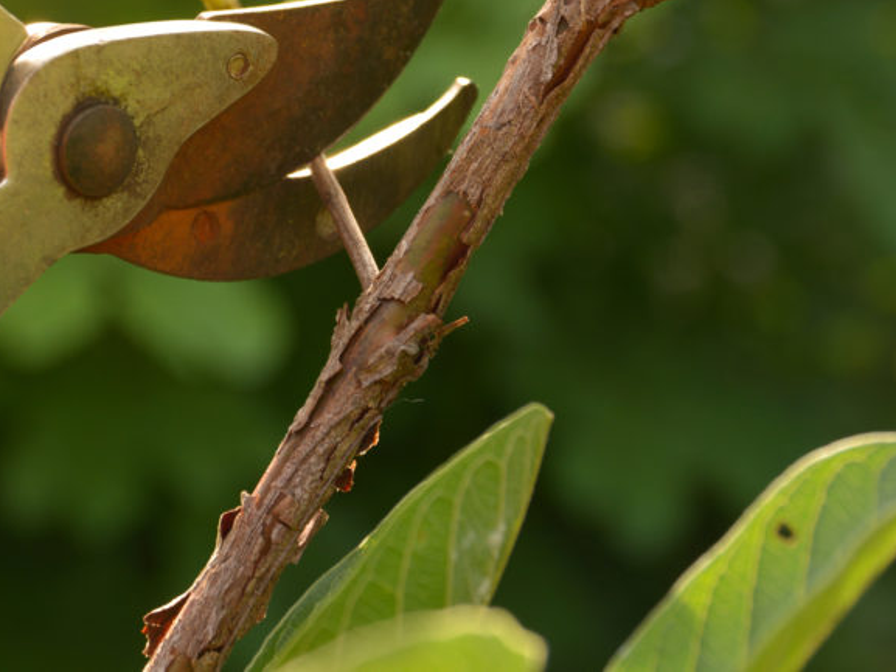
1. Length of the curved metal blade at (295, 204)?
~6.1 centimetres
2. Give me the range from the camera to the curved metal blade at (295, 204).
~27.2 centimetres
